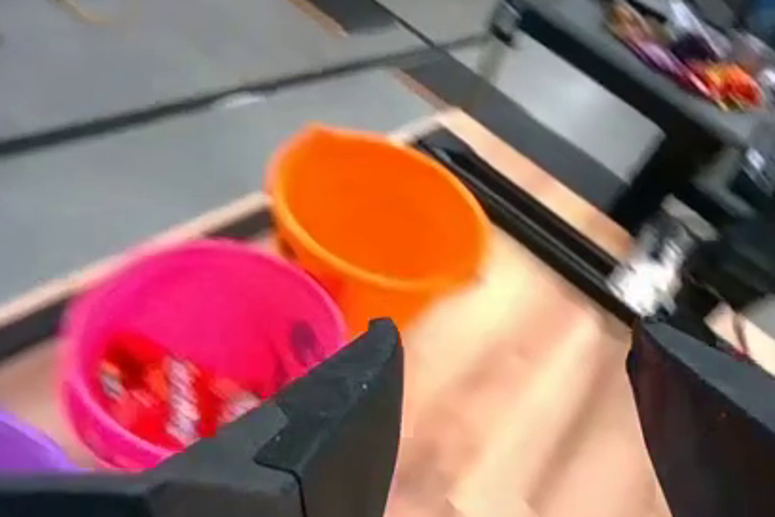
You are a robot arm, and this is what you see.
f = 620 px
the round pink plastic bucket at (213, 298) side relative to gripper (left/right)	left
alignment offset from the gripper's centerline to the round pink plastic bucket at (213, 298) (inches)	left 6.8 / down 4.5
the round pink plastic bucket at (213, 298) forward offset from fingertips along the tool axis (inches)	10.3
